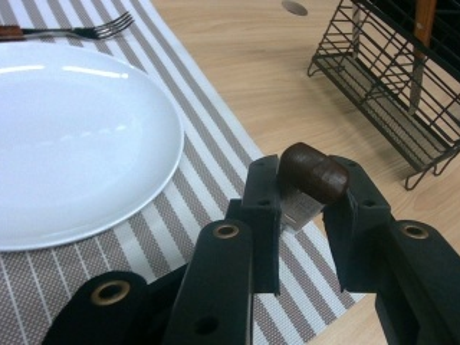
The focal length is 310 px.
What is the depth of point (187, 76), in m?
0.349
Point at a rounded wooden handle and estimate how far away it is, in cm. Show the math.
Location: (315, 173)
Edges: (282, 157), (344, 190)
Span in pixels = √((344 − 282)² + (190 − 157)²) = 70 px
True span ≈ 1.9 cm
Distance from the camera = focal length × true span / span in pixels = 310 × 1.9 / 70 = 8.4 cm
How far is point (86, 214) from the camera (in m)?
0.218
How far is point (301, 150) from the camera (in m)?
0.087
